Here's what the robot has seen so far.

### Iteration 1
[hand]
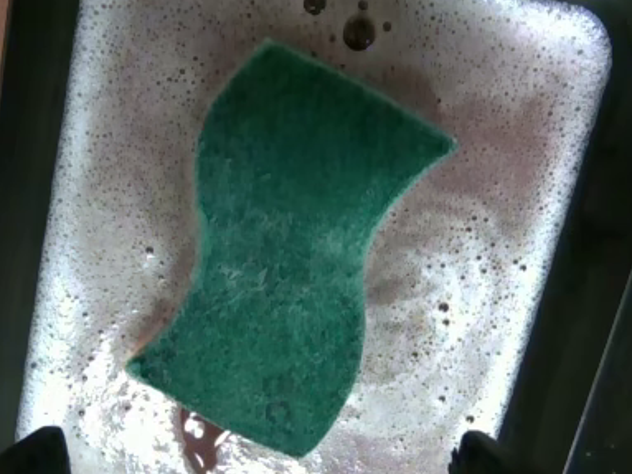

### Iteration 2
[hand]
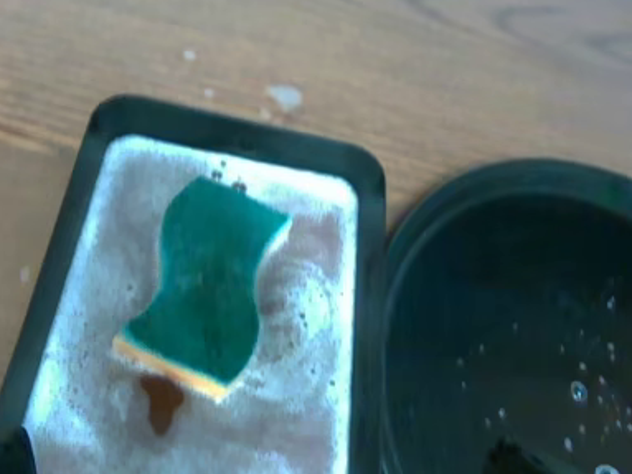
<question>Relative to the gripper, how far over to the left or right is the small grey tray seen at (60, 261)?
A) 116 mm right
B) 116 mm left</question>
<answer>B</answer>
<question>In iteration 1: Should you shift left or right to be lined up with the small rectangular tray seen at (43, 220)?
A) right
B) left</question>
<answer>B</answer>
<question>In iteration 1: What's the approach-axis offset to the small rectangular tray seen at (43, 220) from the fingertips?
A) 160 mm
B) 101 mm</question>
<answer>B</answer>
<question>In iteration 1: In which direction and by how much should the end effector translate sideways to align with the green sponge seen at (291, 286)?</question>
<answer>10 mm right.</answer>
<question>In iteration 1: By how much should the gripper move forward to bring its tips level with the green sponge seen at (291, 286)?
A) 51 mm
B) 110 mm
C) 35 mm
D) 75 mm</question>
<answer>D</answer>
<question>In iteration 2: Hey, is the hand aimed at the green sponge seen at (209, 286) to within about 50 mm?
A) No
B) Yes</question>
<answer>A</answer>
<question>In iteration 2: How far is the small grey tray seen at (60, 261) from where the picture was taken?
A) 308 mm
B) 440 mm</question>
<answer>A</answer>
